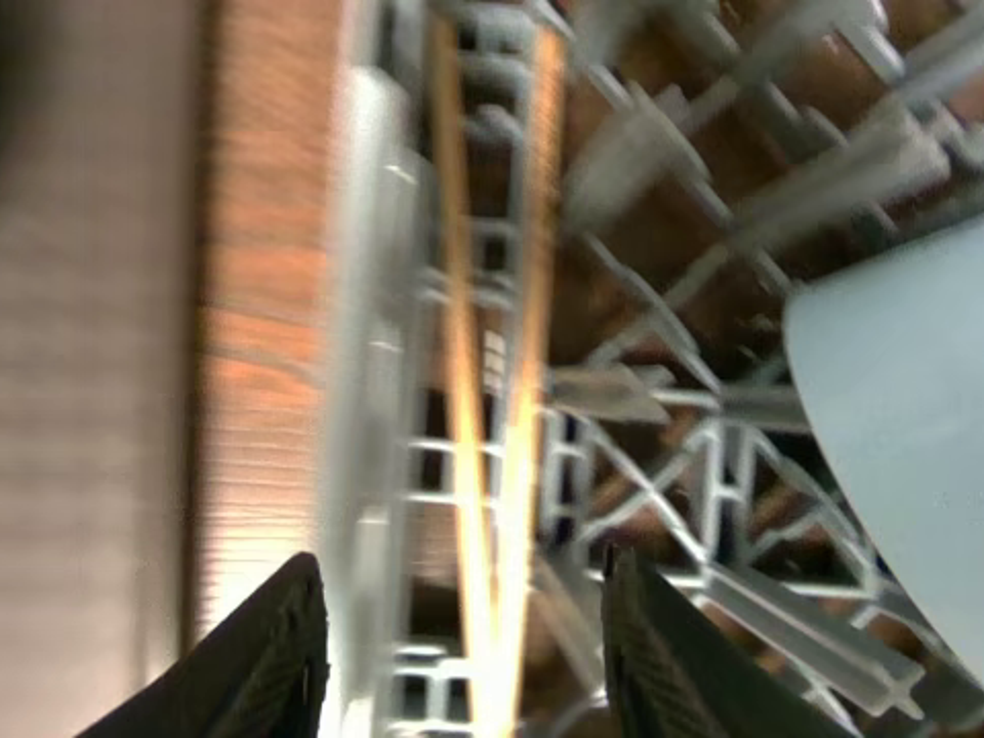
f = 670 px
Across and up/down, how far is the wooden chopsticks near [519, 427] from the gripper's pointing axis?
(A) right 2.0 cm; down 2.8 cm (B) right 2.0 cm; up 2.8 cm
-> (A)
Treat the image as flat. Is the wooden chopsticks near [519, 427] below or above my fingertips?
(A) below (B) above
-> (B)
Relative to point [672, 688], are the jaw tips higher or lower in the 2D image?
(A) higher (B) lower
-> (A)
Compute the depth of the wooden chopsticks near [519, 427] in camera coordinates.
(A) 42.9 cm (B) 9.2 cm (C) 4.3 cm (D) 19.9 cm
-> (D)
